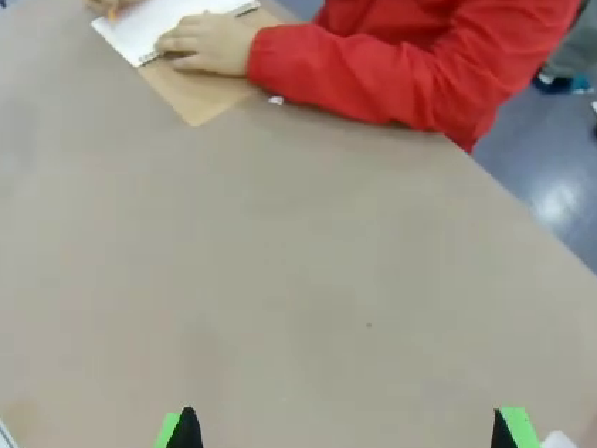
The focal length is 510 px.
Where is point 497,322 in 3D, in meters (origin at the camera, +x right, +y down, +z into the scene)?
(0.209, 0.102, 0.507)

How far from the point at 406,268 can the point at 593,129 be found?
1857 millimetres

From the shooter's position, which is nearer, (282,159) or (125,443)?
(125,443)

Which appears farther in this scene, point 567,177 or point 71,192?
point 567,177

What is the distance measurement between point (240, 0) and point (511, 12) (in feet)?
1.264

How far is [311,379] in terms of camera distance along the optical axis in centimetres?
46.6

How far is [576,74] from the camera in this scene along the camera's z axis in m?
1.886

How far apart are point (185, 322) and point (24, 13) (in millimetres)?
589

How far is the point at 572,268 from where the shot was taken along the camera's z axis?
1.793 feet

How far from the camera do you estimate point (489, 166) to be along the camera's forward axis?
174.5 centimetres

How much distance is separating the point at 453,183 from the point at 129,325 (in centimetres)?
39.3

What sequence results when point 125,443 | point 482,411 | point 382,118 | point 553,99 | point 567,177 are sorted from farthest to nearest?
point 553,99, point 567,177, point 382,118, point 482,411, point 125,443

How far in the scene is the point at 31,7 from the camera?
706 mm

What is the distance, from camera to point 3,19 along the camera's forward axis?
2.271ft

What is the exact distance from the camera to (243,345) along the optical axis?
18.78 inches

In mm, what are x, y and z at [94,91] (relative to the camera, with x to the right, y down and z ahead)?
(-266, -175, 620)

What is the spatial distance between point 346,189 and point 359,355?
0.617 feet

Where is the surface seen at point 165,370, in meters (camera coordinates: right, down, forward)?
(-0.127, 0.135, 0.459)

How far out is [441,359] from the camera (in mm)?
483

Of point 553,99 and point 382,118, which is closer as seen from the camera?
point 382,118

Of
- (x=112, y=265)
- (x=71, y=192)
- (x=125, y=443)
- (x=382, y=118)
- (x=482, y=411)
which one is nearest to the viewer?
(x=125, y=443)

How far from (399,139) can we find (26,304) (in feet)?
1.519

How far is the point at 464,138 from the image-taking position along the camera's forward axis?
0.677 metres
